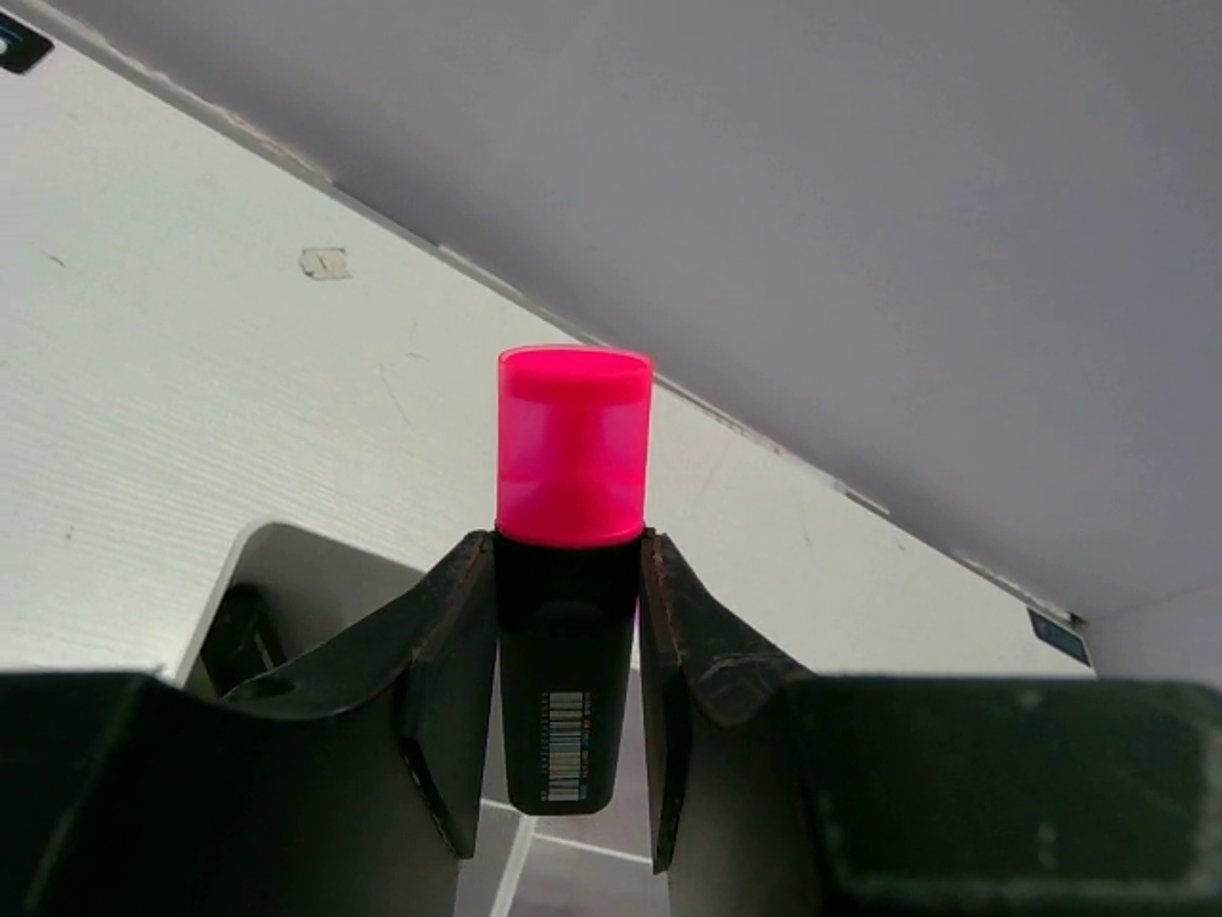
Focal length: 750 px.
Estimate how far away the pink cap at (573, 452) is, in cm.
12.8
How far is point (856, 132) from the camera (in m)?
0.419
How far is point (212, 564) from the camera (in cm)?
29.9
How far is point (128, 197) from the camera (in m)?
0.355
